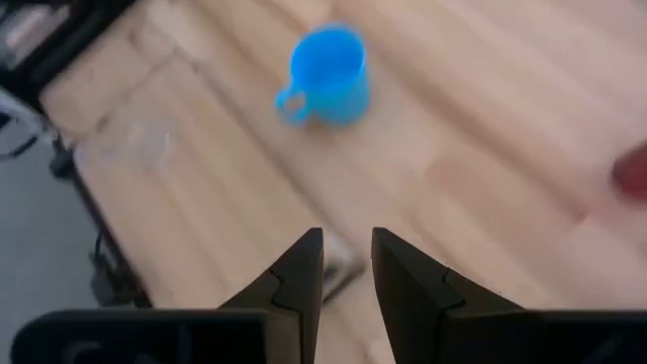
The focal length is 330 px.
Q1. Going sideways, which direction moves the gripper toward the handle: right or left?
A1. left

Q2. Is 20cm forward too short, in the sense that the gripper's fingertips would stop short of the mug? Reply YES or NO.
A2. YES

